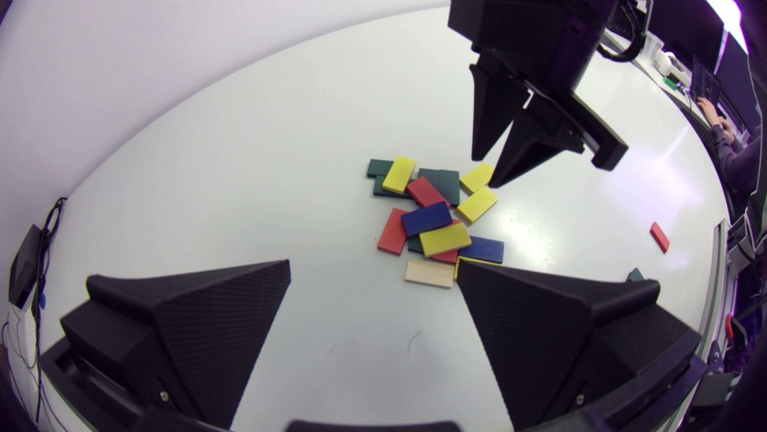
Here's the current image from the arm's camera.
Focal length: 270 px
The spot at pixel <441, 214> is 1.7 cm above the table.
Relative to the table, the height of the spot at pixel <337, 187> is 0.0 cm.
